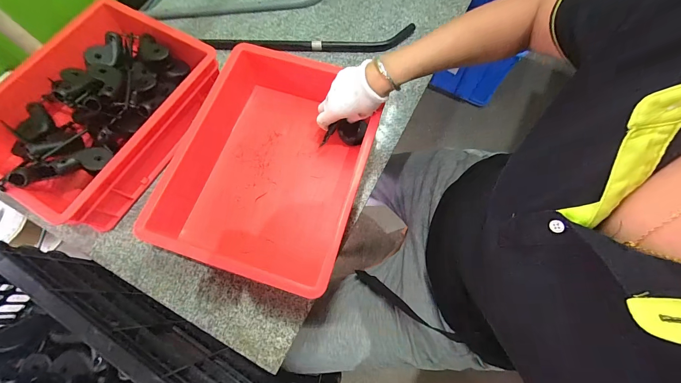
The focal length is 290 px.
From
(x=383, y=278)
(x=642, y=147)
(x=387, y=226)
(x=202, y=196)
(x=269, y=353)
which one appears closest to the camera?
(x=642, y=147)

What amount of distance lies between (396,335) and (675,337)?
0.385m

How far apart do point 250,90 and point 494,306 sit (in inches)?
19.35

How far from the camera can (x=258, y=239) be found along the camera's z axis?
1.513 ft

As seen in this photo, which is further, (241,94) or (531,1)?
(241,94)

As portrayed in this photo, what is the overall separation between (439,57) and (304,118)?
0.250 metres

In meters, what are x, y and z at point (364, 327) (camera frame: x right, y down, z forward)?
(0.040, 0.226, 0.491)

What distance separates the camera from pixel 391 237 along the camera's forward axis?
1.229 meters

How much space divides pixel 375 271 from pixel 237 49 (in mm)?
466

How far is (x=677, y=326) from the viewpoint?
13.9 centimetres

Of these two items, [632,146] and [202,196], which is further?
[202,196]

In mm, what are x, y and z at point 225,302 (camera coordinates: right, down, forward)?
(-170, 164, 435)

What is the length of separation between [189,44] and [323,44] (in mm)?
242

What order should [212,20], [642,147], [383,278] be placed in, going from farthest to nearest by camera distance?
[212,20] → [383,278] → [642,147]

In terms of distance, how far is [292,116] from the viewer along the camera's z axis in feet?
1.756

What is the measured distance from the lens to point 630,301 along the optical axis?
0.153 meters

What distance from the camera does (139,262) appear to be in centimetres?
45.2

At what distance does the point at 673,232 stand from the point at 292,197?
416mm

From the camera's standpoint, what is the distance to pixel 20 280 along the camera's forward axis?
1.040 ft

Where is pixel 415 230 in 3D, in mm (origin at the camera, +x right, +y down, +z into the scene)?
(147, 77, 575)

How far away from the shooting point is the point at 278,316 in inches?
16.85

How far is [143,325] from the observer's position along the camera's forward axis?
38.0 cm

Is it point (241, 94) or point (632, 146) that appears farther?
point (241, 94)
